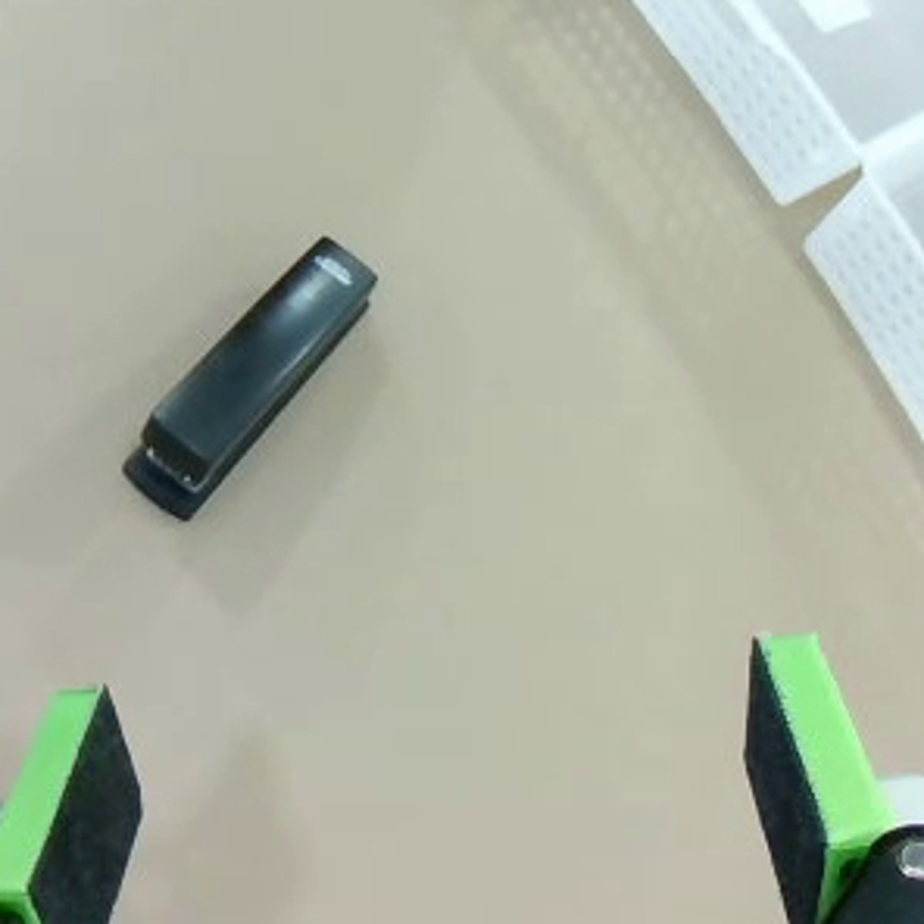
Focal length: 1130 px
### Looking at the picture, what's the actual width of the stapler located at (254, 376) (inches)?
About 1.4 inches across.

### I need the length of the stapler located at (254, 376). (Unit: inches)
Estimated 4.7 inches.

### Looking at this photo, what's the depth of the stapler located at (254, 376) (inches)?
Close to 15.5 inches.

